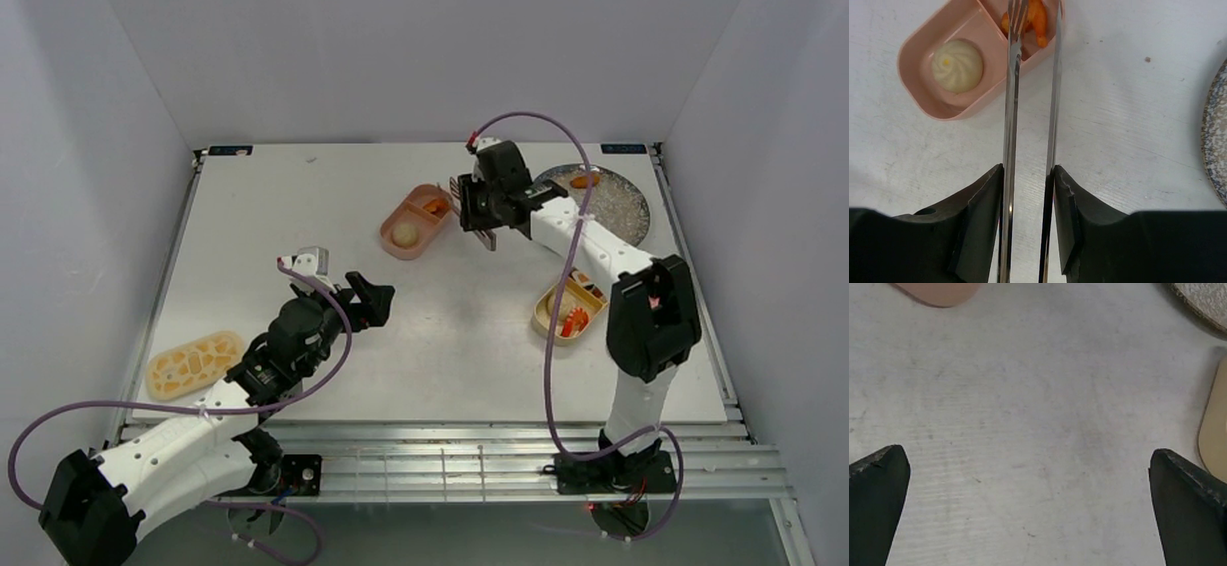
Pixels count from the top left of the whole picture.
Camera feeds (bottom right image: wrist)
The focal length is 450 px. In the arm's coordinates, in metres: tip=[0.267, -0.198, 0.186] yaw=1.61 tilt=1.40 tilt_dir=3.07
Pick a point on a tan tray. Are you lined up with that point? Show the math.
Tan tray: pixel (1220, 433)
Spot straight below the gripper: (892, 543)
Offset right in the image ≈ 0.285 m
Offset up in the image ≈ 0.127 m
Image right, in the arm's axes = (cos(yaw), sin(yaw)) = (cos(1.61), sin(1.61)) = (-0.039, 0.999)
Image up, in the arm's axes = (-sin(yaw), cos(yaw)) = (-0.999, -0.039)
Move = offset right × image right + offset up × image up = 0.285 × (-0.039, 0.999) + 0.127 × (-0.999, -0.039) = (-0.138, 0.280) m
Target = tip + move = (0.267, -0.198) + (-0.138, 0.280) = (0.129, 0.082) m
Length of the move = √((-0.138)² + 0.280²) = 0.312 m
Lined up (within 0.02 m)? 0.312 ≥ 0.02, so no
